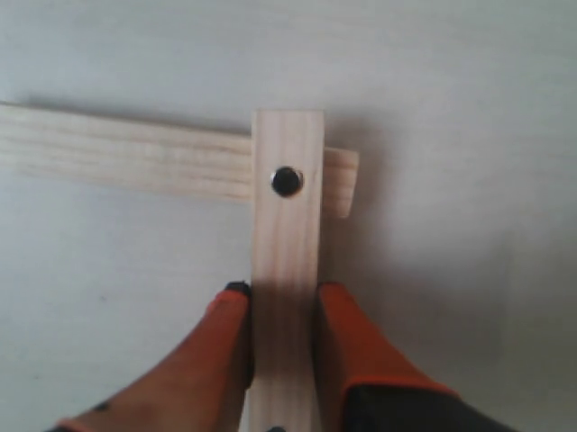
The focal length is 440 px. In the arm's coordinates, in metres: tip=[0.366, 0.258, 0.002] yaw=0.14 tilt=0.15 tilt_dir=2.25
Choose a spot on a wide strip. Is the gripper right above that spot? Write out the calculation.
Wide strip: pixel (287, 234)
Going straight down, the gripper lands at: (285, 315)
Offset right in the image: about 0.001 m
Offset up in the image: about 0.025 m
Image right, in the arm's axes = (cos(yaw), sin(yaw)) = (cos(0.14), sin(0.14)) = (0.990, 0.140)
Image up, in the arm's axes = (-sin(yaw), cos(yaw)) = (-0.140, 0.990)
Move = offset right * image right + offset up * image up = 0.001 * (0.990, 0.140) + 0.025 * (-0.140, 0.990) = (-0.003, 0.025) m
Goal = tip + move = (0.366, 0.258) + (-0.003, 0.025) = (0.363, 0.283) m
Length of the move = sqrt((-0.003)^2 + 0.025^2) = 0.025 m
Lined up (within 0.02 m)? 0.025 >= 0.02, so no
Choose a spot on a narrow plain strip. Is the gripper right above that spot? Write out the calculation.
Narrow plain strip: pixel (127, 153)
Going straight down, the gripper lands at: (285, 315)
Offset right in the image: about -0.045 m
Offset up in the image: about 0.042 m
Image right, in the arm's axes = (cos(yaw), sin(yaw)) = (cos(0.14), sin(0.14)) = (0.990, 0.140)
Image up, in the arm's axes = (-sin(yaw), cos(yaw)) = (-0.140, 0.990)
Move = offset right * image right + offset up * image up = -0.045 * (0.990, 0.140) + 0.042 * (-0.140, 0.990) = (-0.050, 0.035) m
Goal = tip + move = (0.366, 0.258) + (-0.050, 0.035) = (0.316, 0.293) m
Length of the move = sqrt((-0.050)^2 + 0.035^2) = 0.061 m
Lined up (within 0.02 m)? 0.061 >= 0.02, so no
